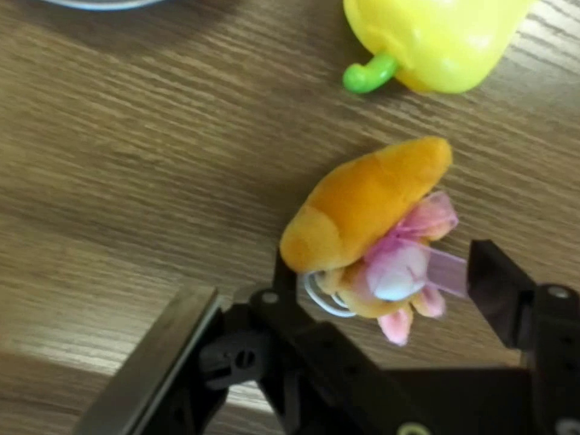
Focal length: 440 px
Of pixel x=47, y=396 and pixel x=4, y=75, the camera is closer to pixel x=4, y=75.
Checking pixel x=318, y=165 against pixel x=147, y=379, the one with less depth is pixel x=147, y=379.
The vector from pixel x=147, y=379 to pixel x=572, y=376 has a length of 7.9 cm.
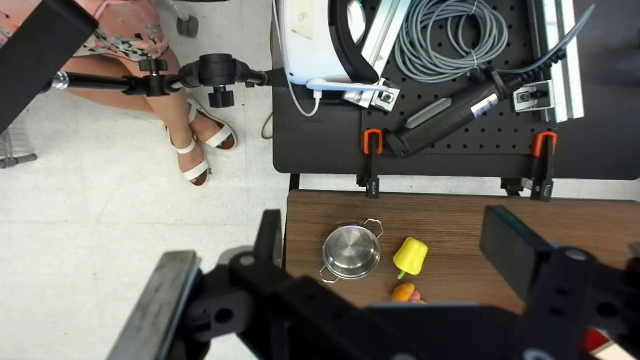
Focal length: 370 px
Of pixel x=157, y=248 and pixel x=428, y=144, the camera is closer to pixel x=428, y=144.
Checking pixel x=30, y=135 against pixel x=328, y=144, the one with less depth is pixel x=328, y=144.
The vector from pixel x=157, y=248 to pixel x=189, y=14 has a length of 89.0 cm.
